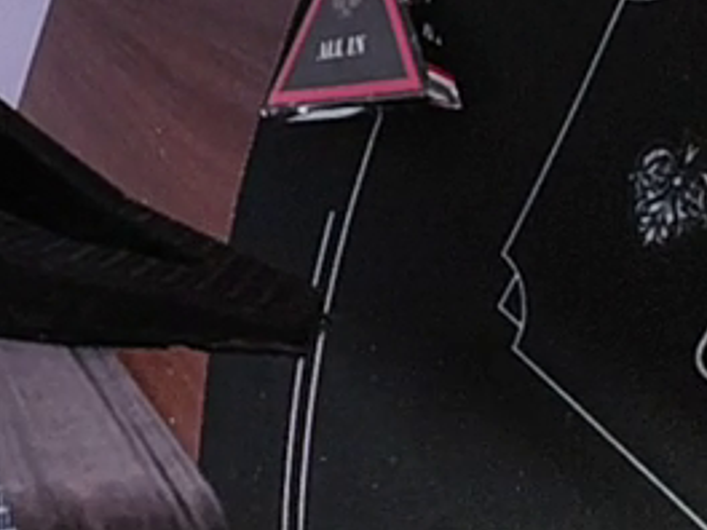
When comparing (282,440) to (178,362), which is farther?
(178,362)

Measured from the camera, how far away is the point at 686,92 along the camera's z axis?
0.158 meters

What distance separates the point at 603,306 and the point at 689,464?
0.113 feet

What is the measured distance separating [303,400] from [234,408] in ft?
0.105

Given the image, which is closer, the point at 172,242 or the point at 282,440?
the point at 172,242

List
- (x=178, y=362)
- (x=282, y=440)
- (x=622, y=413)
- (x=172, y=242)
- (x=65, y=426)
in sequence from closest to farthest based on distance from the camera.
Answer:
1. (x=65, y=426)
2. (x=172, y=242)
3. (x=622, y=413)
4. (x=282, y=440)
5. (x=178, y=362)

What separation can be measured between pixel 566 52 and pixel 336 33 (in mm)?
67

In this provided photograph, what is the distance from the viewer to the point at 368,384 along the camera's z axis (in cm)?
21.7

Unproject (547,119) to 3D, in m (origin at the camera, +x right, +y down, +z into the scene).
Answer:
(0.040, -0.029, 0.183)

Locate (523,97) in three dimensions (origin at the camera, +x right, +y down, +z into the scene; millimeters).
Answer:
(37, -35, 189)

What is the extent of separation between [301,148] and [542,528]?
0.125 meters

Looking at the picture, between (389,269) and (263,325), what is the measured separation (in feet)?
0.375

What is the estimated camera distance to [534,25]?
0.188 meters

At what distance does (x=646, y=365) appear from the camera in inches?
6.31

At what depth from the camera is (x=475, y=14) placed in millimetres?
202

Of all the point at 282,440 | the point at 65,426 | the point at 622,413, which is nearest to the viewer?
the point at 65,426

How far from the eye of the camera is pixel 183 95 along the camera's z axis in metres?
0.312

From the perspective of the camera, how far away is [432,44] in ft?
0.694

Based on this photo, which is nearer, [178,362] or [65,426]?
[65,426]

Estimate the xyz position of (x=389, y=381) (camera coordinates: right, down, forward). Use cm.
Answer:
(0.9, 2.7, 21.2)

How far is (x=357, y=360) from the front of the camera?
0.221 meters

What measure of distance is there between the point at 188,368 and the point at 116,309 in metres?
0.192

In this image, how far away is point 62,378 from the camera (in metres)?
0.091
